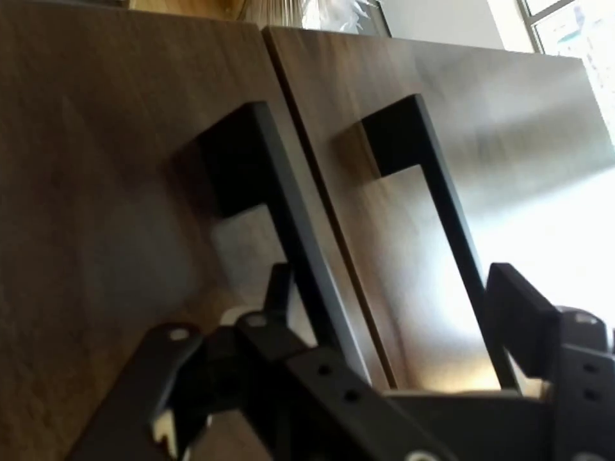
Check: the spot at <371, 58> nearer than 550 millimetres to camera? yes
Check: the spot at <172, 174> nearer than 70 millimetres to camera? no
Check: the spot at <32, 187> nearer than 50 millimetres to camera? no
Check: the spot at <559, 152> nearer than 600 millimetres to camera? yes
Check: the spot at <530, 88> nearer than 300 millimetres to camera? no
